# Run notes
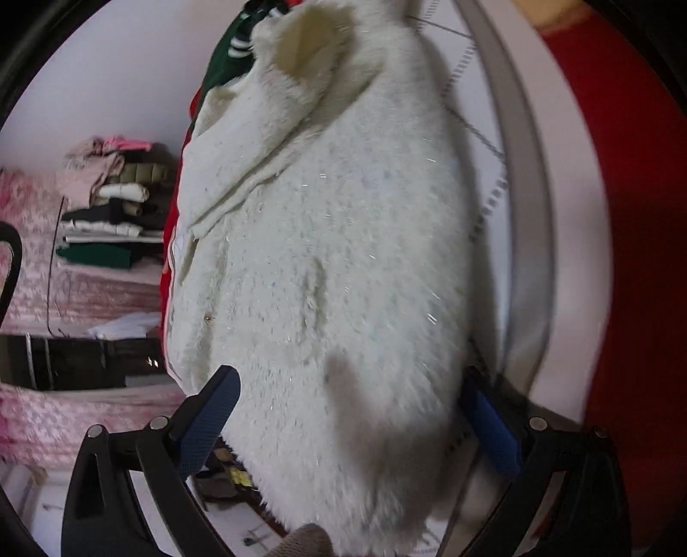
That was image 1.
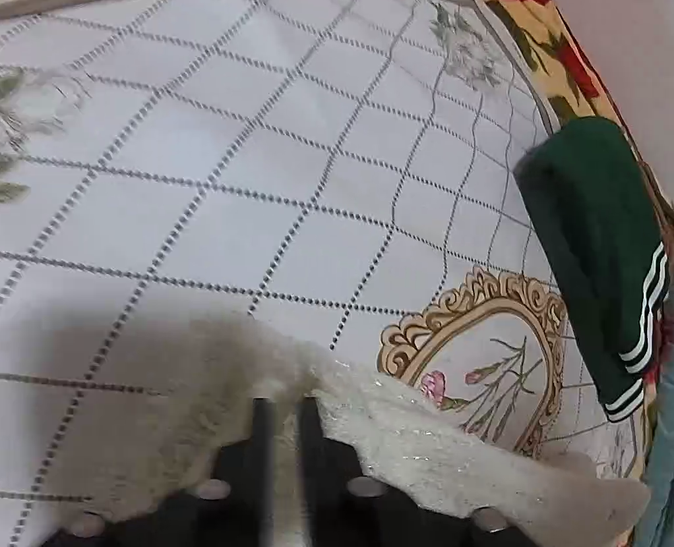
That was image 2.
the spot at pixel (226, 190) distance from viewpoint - 19.7 cm
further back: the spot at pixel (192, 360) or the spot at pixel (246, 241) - the spot at pixel (246, 241)
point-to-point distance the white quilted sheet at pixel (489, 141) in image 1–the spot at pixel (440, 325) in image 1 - 8.2 cm
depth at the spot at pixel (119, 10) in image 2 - 18.1 cm
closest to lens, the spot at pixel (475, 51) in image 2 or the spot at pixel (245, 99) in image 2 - the spot at pixel (245, 99) in image 2
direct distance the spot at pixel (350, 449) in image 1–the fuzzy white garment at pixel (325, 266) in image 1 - 10.0 cm
